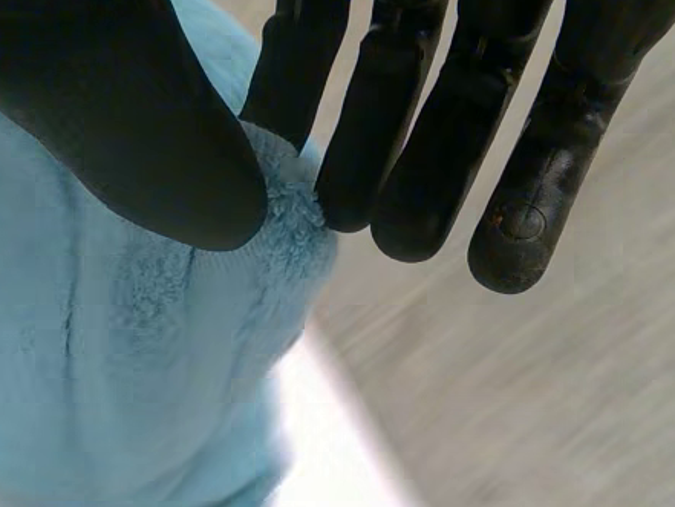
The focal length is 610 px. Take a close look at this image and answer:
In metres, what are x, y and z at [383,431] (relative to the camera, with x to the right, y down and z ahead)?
(0.049, 0.191, 0.643)

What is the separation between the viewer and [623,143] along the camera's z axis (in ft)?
1.92

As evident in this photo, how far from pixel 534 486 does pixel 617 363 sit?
139mm

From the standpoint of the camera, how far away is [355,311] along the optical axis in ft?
2.25

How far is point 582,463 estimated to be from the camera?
1.804 ft

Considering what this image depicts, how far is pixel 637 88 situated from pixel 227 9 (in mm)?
557

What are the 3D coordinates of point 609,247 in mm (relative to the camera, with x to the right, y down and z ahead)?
(257, -5, 573)

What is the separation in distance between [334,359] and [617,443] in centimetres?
29.9

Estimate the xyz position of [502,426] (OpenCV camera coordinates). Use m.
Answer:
(0.162, 0.170, 0.588)

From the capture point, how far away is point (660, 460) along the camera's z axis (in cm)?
52.2

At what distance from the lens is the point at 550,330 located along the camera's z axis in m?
0.58

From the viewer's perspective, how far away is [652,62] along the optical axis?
0.59 meters

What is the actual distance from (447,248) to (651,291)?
7.79 inches

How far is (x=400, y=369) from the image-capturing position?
25.53 inches

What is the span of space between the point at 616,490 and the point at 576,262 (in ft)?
0.69

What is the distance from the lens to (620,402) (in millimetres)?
545

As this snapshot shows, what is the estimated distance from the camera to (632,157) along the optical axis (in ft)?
1.90
